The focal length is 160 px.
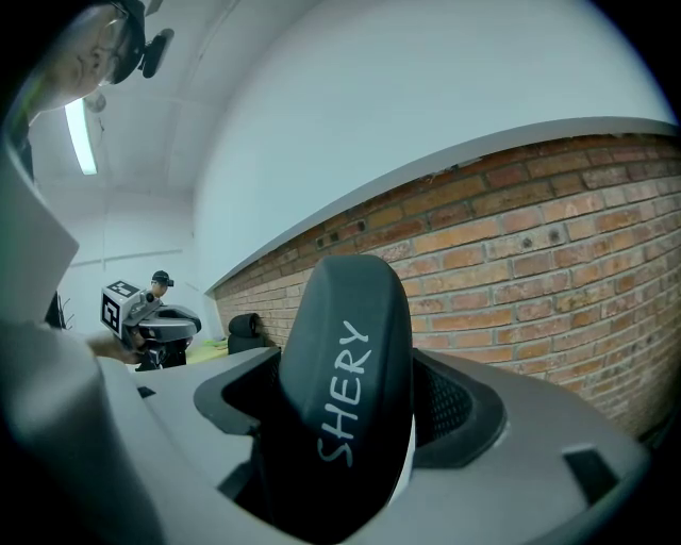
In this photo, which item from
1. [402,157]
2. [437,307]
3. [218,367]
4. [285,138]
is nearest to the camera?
[218,367]

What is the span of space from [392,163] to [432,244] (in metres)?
0.238

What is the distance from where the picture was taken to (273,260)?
0.871 meters

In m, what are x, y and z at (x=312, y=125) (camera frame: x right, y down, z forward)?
(-0.095, -0.484, 0.413)

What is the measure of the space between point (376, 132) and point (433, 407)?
0.480 m

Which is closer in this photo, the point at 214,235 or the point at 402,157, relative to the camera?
the point at 402,157

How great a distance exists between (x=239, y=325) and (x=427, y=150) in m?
1.364

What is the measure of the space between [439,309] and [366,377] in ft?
1.471

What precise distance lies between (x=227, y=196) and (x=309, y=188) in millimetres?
834

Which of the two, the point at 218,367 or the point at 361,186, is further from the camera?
the point at 361,186

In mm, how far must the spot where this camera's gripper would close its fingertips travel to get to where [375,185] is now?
391

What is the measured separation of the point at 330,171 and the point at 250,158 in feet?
1.959

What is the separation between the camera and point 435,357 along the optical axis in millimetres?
83

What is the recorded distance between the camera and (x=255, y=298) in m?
1.092

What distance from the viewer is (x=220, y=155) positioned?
0.973 metres

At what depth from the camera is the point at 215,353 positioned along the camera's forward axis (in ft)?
4.127

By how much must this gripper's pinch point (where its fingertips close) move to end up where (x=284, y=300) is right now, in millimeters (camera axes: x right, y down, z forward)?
(-310, 102, 757)

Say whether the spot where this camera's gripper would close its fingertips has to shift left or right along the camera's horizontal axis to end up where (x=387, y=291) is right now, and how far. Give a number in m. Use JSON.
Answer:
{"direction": "right", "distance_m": 0.033}

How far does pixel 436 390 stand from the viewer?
67mm

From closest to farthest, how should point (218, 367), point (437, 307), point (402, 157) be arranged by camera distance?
point (218, 367) → point (402, 157) → point (437, 307)

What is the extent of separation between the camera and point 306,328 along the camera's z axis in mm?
86

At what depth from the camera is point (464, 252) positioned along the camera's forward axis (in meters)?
0.362

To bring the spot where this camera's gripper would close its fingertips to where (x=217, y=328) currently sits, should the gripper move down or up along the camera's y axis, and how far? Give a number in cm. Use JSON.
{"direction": "down", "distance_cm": 76.6}

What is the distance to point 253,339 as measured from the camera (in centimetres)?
99.9

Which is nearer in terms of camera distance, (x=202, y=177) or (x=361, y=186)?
(x=361, y=186)

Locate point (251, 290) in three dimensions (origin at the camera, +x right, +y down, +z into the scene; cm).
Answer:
(-67.8, 12.8, 112.1)

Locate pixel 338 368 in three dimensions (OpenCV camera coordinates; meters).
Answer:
(-0.001, 0.044, 0.068)
